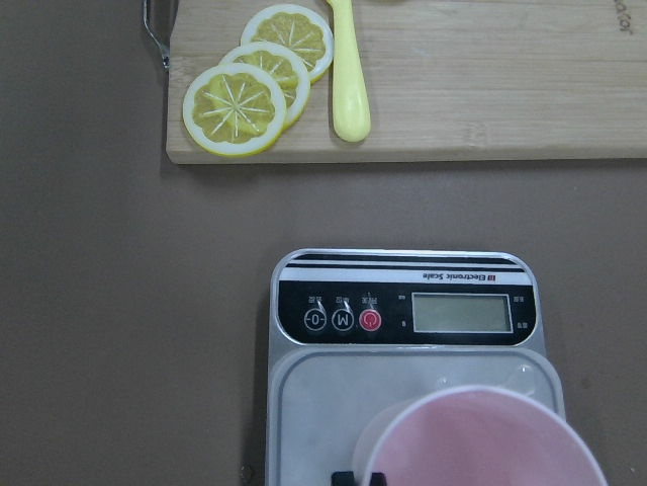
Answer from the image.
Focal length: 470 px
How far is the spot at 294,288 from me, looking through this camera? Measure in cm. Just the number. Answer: 24.7
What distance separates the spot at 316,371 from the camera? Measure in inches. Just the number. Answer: 8.7
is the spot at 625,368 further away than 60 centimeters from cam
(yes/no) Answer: no
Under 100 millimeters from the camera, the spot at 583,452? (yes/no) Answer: no
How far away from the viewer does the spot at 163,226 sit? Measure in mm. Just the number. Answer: 272
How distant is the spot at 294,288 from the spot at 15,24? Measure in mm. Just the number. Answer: 250
